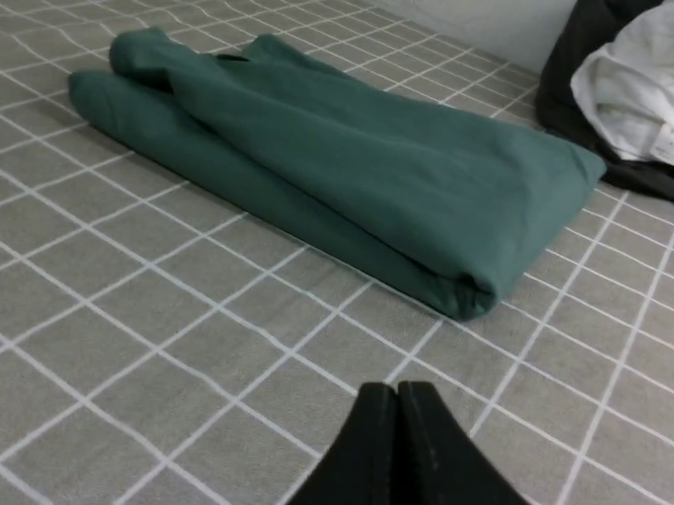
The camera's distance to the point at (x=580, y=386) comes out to 0.332 m.
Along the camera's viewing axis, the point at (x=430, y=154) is 0.406 m out.
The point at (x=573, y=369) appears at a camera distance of 0.341 m.
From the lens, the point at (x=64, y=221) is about 0.368 m away.
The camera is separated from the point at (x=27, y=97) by 0.470 m.
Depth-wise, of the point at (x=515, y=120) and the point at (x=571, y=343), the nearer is the point at (x=571, y=343).
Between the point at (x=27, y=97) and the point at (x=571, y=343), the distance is 0.404 m.
